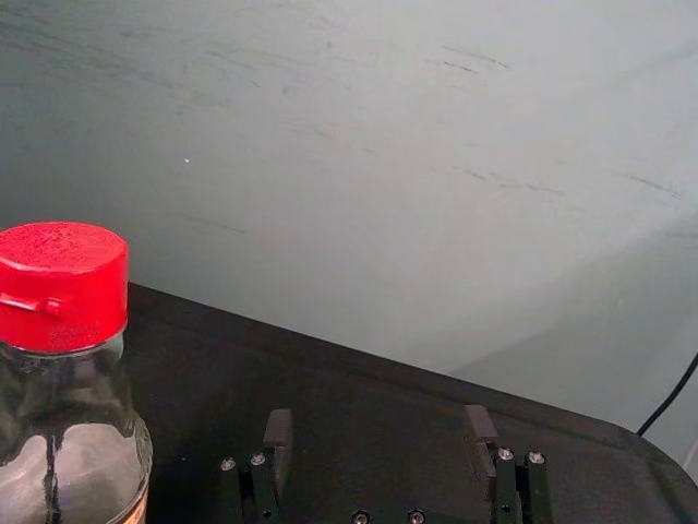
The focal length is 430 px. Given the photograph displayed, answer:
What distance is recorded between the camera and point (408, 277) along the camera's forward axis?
685 millimetres

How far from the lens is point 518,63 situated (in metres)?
0.54

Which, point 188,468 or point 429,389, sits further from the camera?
point 429,389

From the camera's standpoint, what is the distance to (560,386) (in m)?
0.73

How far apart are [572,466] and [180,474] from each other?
10.77 inches

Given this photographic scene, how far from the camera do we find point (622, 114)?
54.6cm

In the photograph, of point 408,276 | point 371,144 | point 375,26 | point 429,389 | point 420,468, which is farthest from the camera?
point 408,276

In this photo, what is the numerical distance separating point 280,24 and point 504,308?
52.6 centimetres

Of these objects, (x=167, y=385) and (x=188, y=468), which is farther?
(x=167, y=385)

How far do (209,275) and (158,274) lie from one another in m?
0.10

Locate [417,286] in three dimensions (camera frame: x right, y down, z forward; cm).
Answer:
(11.0, 3.8, 69.0)

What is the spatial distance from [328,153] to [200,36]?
232 mm

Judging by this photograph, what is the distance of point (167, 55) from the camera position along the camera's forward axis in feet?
1.95

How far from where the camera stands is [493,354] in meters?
0.72

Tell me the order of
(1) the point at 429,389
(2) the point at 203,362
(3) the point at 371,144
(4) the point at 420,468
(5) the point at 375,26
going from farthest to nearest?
(3) the point at 371,144
(5) the point at 375,26
(1) the point at 429,389
(2) the point at 203,362
(4) the point at 420,468

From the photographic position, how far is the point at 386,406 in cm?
32.4

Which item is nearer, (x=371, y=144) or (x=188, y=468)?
(x=188, y=468)

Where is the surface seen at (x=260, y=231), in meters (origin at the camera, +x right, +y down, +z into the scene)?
(-0.142, -0.050, 0.691)

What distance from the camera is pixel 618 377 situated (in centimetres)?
70.9

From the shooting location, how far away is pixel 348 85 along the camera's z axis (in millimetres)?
578

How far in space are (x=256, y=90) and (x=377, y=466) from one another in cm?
51.3

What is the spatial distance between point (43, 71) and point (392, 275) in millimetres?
608

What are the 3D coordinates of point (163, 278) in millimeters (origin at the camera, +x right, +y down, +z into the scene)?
(-328, 28, 758)
